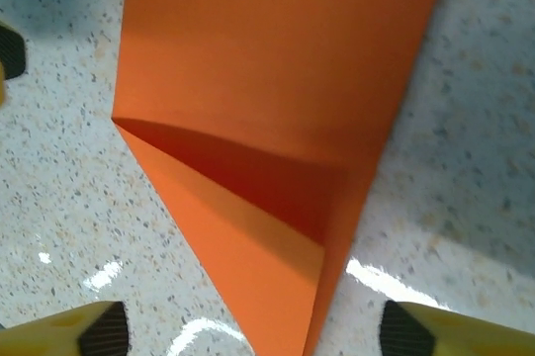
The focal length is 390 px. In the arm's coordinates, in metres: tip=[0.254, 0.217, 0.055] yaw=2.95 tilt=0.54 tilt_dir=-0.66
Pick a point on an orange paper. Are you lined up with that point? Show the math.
Orange paper: at (268, 49)
Going straight down, the gripper lands at: (317, 251)
Gap right in the image ≈ -0.018 m
Gap up in the image ≈ 0.067 m
Image right, in the arm's axes = (cos(yaw), sin(yaw)) = (cos(2.95), sin(2.95)) = (-0.982, 0.190)
Image up, in the arm's axes = (-sin(yaw), cos(yaw)) = (-0.190, -0.982)
Move = gap right × image right + gap up × image up = -0.018 × (-0.982, 0.190) + 0.067 × (-0.190, -0.982) = (0.005, -0.069) m
Target = tip + move = (0.254, 0.217) + (0.005, -0.069) = (0.259, 0.148) m
Distance to move = √(0.005² + (-0.069)²) = 0.069 m
Lined up (within 0.02 m)? 0.069 ≥ 0.02, so no
